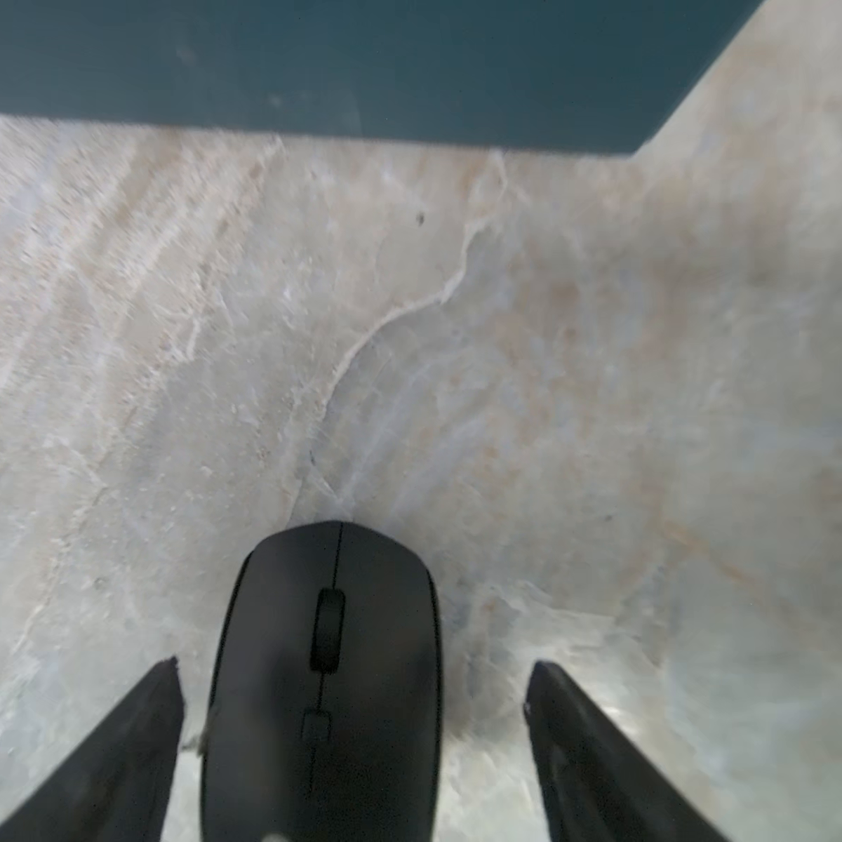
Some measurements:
Do I correct left or right to get aligned with the black mouse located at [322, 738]? Format: JSON
Answer:
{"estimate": "left"}
need the TCP aimed at the black mouse, camera frame up or down? Format: JSON
Answer:
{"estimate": "down"}
Give me the range from the camera to the black mouse. Report lengths in inches. Format: JSON
Answer:
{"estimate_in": 4.2}
